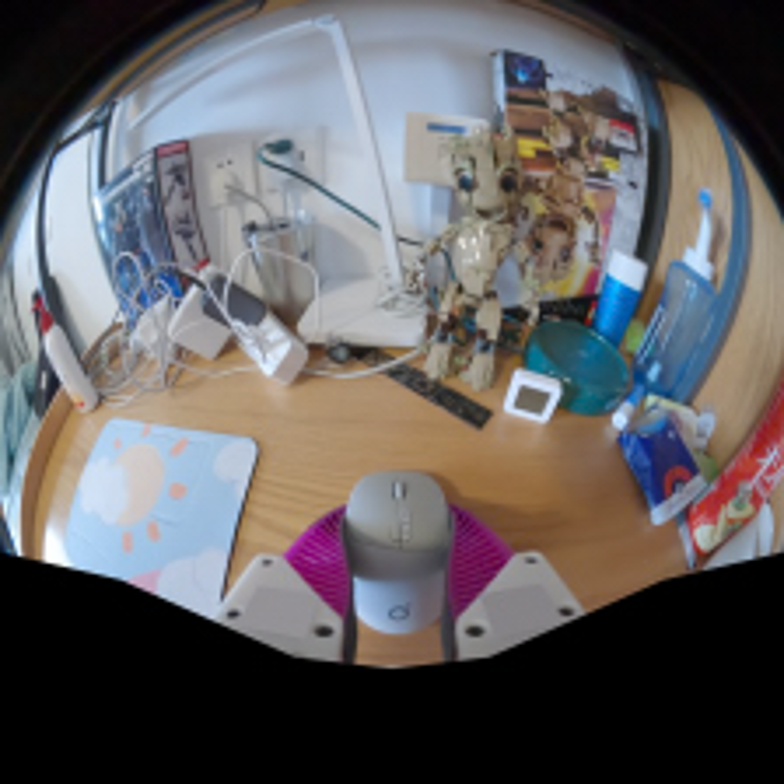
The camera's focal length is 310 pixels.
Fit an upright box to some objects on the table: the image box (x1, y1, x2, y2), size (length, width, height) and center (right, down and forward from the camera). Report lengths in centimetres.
- white square digital clock: [504, 368, 564, 424], [4.5, 1.4, 4.5], [12.0, 0.6, 24.2] cm

